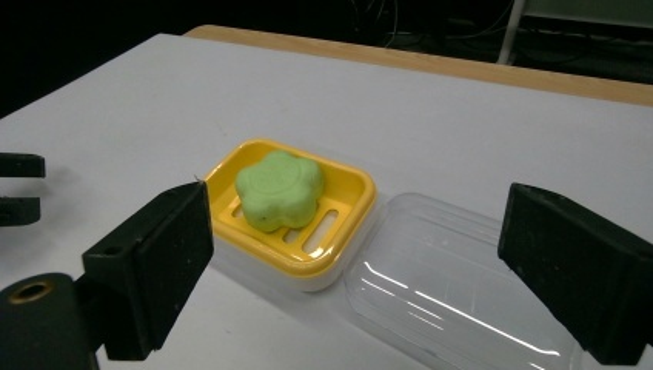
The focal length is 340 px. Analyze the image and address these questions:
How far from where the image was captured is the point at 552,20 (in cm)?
154.4

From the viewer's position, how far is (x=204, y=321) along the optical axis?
22.2 centimetres

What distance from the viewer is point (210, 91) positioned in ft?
1.412

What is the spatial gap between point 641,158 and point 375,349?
0.263 m

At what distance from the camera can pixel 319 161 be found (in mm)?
261

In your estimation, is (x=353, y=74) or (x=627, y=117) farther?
(x=353, y=74)

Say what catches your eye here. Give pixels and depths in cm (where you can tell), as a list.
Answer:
- clear plastic lid [453,284]
- yellow soap dish [350,232]: 21.6 cm
- green flower-shaped soap [279,187]: 23.3 cm

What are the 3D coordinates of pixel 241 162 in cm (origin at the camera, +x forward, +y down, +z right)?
(28.8, -1.9, -7.3)

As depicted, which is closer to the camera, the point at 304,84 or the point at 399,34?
the point at 304,84

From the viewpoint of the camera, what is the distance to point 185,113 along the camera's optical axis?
0.404 metres

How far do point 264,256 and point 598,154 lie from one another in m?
0.281

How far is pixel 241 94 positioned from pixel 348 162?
0.619ft

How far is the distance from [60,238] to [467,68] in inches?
18.21

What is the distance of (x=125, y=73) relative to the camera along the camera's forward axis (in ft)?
1.649

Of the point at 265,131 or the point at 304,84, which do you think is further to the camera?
the point at 304,84

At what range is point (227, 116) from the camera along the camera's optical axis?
0.387m

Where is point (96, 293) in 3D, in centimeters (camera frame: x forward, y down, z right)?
(6.1, 2.0, -4.2)

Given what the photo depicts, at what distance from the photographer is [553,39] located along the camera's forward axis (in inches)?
61.21
